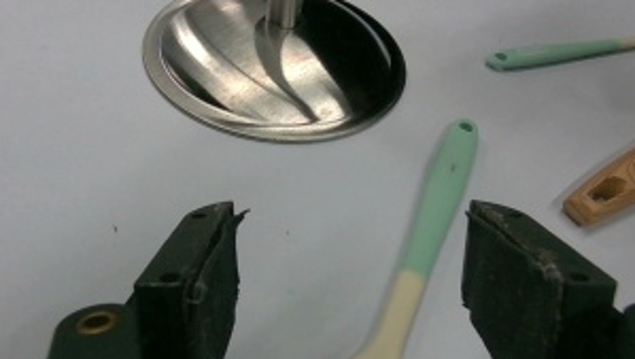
Question: Between the surface at (x=555, y=289) and the spatula near (x=417, y=266), what's closest to the camera? Tell me briefly.
Answer: Looks like the surface at (x=555, y=289).

Question: Which of the surface at (x=389, y=277) and the surface at (x=521, y=192) is at the front, depth-wise? Tell me briefly.
Answer: Looks like the surface at (x=389, y=277).

Question: camera to the surface at (x=495, y=54) distance pls
Tell me briefly.
Answer: About 293 mm.

